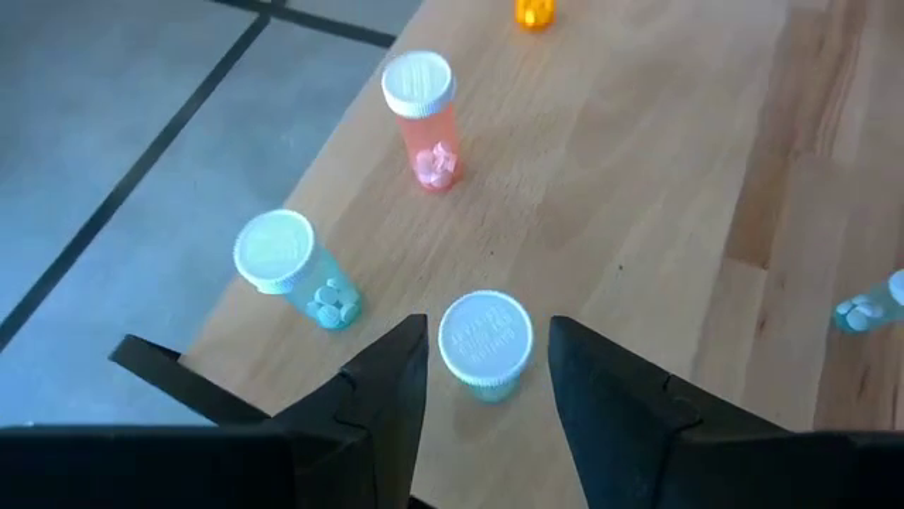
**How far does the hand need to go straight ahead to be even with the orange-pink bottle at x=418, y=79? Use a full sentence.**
The approach depth from the fingertips to the orange-pink bottle at x=418, y=79 is about 8.5 cm.

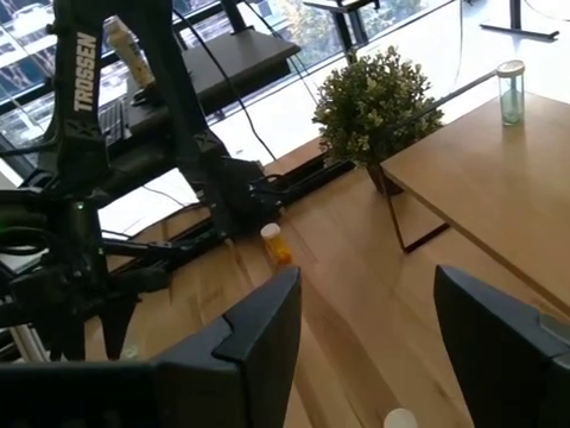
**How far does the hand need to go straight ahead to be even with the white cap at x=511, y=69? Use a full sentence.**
The approach depth from the fingertips to the white cap at x=511, y=69 is about 31.0 cm.

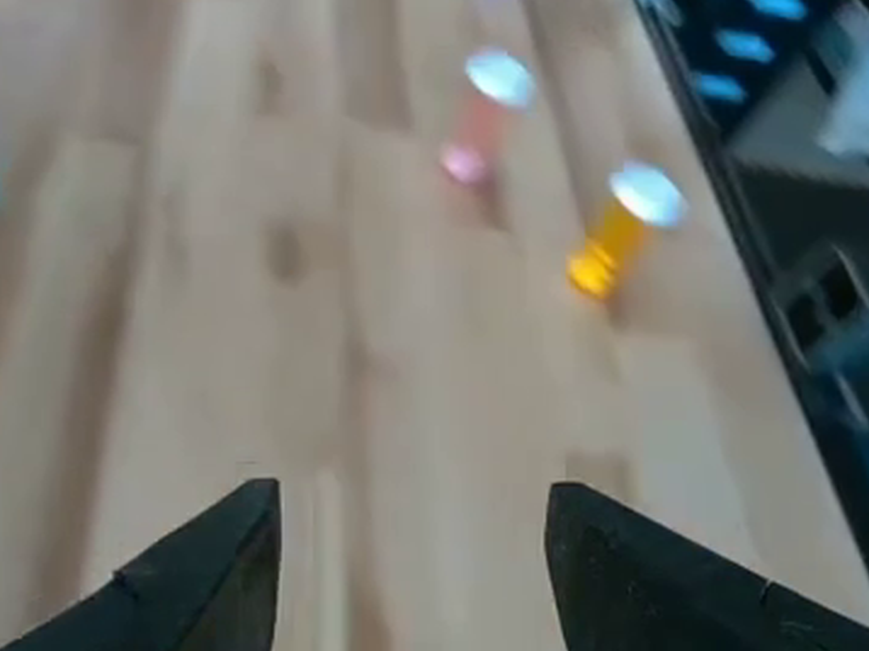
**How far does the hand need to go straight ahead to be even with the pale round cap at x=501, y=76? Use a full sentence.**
The approach depth from the fingertips to the pale round cap at x=501, y=76 is about 30.2 cm.

